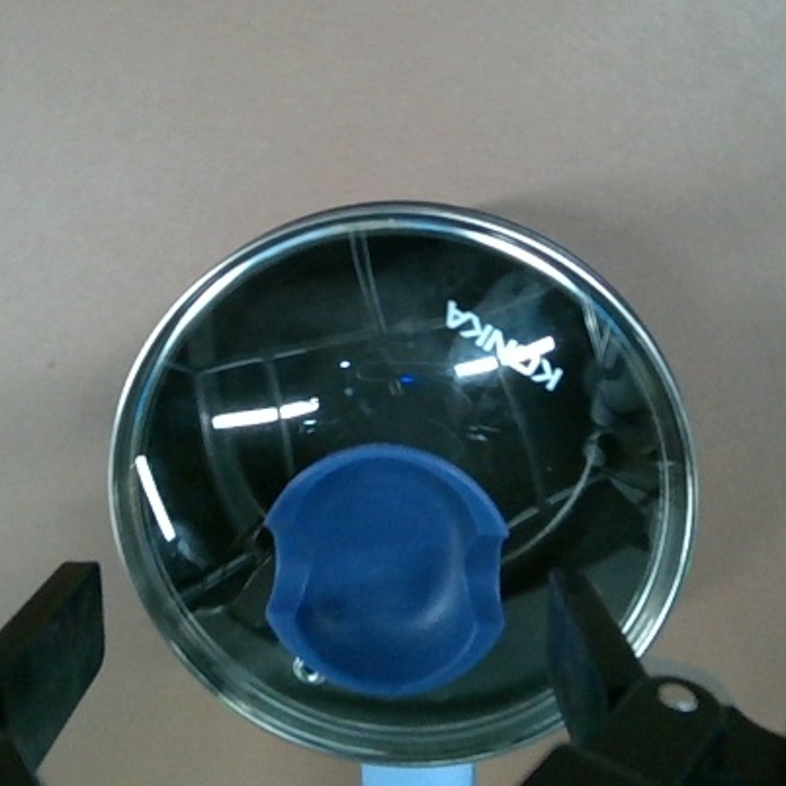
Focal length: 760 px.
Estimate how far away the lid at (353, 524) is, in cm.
23.1
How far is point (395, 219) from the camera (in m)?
0.211
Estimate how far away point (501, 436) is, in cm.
23.1
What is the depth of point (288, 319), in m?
0.233
